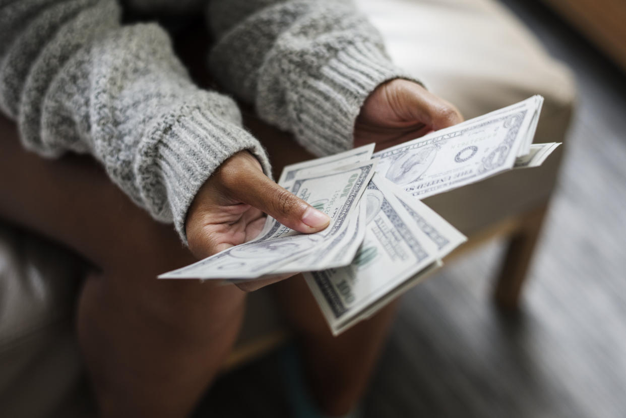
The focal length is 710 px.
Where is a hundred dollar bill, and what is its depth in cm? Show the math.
Pixel: (286, 239)
Edges: (158, 276), (376, 162)
Size in the image = sqrt((376 - 158)**2 + (276 - 162)**2) = 246 px
Actual size ~ 15.3 cm
Depth = focal length * actual size / size in the image = 710 * 15.3 / 246 = 44.2 cm
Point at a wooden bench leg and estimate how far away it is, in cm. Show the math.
Pixel: (518, 258)
Edges: (501, 307), (545, 203)
Size in the image = sqrt((545 - 501)**2 + (307 - 203)**2) = 113 px
Actual size ~ 13.0 cm
Depth = focal length * actual size / size in the image = 710 * 13.0 / 113 = 81.7 cm
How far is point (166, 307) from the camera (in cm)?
52.7
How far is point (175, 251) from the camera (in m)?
0.52
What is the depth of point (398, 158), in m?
0.47
